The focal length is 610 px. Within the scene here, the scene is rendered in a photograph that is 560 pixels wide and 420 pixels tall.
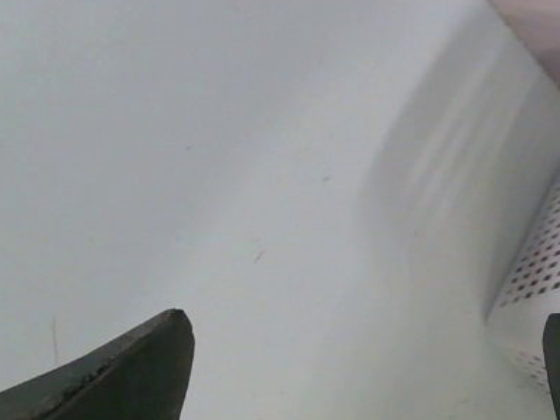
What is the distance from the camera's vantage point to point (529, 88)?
19.28 inches

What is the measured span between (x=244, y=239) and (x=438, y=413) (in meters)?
0.175

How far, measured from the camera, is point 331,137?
1.267ft

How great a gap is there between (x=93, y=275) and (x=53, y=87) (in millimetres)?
92

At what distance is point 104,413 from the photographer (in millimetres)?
105

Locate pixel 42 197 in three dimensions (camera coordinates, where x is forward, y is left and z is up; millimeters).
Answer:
(303, 108, 5)

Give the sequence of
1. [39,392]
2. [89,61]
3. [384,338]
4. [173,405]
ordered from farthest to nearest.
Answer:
[384,338] > [89,61] > [173,405] > [39,392]

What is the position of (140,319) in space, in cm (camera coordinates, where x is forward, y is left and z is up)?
(31.3, 6.8, -5.5)

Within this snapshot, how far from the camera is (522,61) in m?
0.491

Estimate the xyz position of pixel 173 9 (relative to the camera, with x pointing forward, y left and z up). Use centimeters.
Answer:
(35.1, 5.6, 10.8)

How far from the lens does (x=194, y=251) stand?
33.2cm

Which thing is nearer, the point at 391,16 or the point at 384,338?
the point at 384,338

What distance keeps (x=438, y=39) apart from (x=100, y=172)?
264 mm

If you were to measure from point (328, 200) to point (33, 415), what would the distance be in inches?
11.71

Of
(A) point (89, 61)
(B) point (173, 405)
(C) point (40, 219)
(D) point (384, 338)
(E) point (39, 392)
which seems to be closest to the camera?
(E) point (39, 392)

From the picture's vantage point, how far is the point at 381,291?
0.383m

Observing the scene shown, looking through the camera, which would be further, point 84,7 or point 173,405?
point 84,7

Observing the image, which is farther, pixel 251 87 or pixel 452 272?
pixel 452 272

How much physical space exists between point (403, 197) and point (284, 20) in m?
0.134

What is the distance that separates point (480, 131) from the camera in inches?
17.85

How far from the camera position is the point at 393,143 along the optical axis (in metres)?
0.410

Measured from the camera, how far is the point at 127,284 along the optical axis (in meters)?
0.313

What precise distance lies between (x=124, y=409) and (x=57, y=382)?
0.015 m
